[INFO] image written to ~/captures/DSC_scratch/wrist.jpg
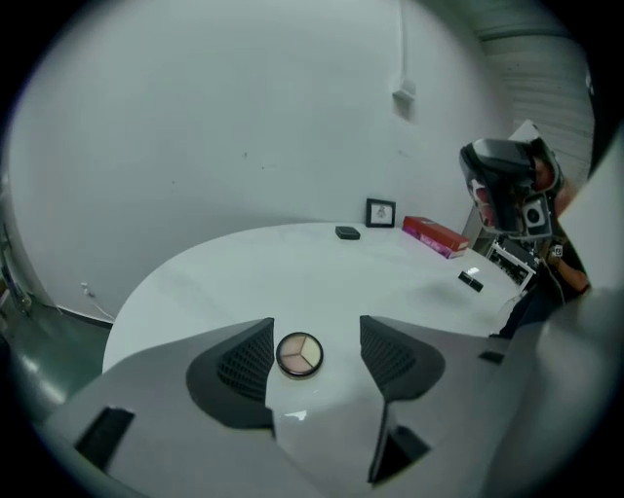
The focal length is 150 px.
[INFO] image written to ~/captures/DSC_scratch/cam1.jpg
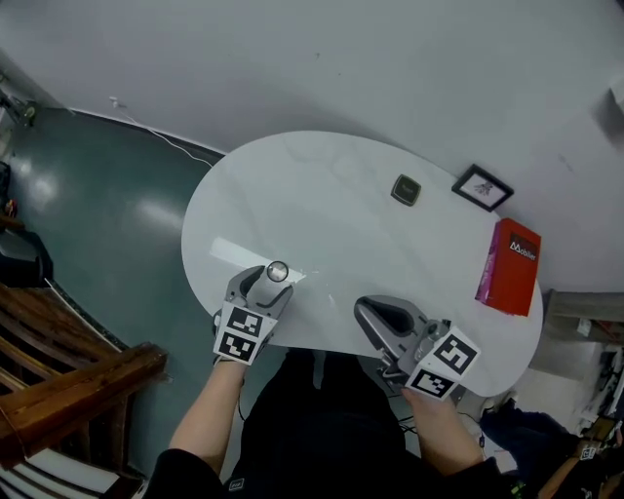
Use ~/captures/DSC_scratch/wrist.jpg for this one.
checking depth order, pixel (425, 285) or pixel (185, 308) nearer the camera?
pixel (185, 308)

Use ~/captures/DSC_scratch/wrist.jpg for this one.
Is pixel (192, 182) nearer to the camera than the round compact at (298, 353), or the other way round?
round compact at (298, 353)

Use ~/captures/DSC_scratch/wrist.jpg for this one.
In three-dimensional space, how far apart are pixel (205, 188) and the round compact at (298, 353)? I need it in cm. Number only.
50.2

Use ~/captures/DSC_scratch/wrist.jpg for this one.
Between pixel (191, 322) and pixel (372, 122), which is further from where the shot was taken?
pixel (372, 122)

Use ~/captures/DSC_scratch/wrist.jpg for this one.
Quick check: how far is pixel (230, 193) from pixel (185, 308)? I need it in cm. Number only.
36.4

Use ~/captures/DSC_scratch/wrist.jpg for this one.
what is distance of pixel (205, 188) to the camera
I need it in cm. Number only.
37.8

